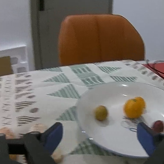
1. The orange chair @ (x=100, y=39) and the dark red fruit @ (x=158, y=126): which is further from the camera?
orange chair
2. Wider than 1.4 cm? I mean the yellow-green fruit @ (x=101, y=113).
Yes
